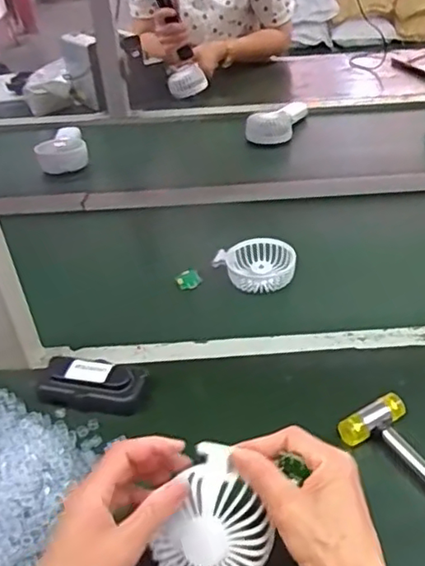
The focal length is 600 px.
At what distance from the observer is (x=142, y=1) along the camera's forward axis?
1496 millimetres

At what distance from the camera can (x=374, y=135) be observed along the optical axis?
3.695ft

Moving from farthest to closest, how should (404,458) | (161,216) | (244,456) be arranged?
(161,216) → (404,458) → (244,456)

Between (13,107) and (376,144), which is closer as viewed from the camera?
(376,144)

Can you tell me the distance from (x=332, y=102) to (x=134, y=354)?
2.812 feet

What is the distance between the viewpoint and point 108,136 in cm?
125.8

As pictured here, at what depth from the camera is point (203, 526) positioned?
1.377ft

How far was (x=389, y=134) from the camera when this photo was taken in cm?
111.3

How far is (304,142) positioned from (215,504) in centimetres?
84.1

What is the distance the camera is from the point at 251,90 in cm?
141.7

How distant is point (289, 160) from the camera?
3.521 feet

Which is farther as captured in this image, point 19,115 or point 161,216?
point 19,115

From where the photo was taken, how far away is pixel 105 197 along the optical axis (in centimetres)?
98.1

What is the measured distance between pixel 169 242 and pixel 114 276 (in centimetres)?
10.4

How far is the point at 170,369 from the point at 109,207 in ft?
1.421

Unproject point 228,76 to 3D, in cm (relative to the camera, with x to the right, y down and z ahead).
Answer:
(4.4, -52.6, 151.4)

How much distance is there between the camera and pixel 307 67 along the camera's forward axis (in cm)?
148.9

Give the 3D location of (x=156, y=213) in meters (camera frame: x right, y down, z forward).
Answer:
(-0.087, -0.113, 0.978)

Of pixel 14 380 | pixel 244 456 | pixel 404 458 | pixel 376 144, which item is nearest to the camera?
pixel 244 456

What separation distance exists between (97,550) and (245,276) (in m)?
0.430

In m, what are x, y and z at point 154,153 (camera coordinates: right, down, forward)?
(-0.114, -0.263, 1.221)

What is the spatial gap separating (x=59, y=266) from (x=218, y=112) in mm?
509

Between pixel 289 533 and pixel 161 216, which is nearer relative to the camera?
pixel 289 533
